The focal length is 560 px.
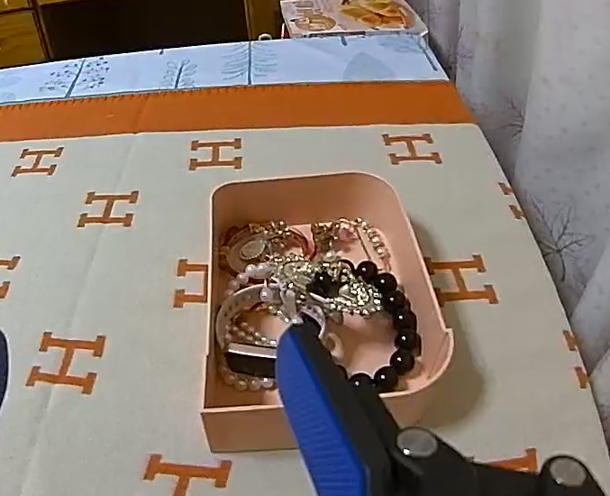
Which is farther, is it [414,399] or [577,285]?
[577,285]

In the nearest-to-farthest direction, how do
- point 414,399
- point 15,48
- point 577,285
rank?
point 414,399, point 577,285, point 15,48

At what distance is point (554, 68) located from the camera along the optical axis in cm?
47.0

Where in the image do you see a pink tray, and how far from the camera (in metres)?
(321,184), 0.386 metres

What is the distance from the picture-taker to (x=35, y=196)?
43.7 cm

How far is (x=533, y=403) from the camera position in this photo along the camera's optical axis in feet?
1.011

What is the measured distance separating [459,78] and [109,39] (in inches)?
34.87

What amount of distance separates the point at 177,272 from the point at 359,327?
0.133 meters

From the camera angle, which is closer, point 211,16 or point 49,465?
point 49,465

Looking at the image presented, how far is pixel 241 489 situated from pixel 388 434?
0.208 metres

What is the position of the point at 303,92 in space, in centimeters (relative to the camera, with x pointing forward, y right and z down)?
(54.9, 0.2, -15.6)

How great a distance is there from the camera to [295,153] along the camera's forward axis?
0.474 metres

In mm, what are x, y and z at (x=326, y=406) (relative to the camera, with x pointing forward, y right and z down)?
(102, 5, 30)

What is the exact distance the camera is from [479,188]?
0.439 metres

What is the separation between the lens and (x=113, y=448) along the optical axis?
11.18 inches

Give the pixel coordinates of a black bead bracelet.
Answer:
(404, 328)

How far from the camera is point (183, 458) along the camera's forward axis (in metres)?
0.284

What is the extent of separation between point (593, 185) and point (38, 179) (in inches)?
21.06

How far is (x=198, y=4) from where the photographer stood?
114.8 cm
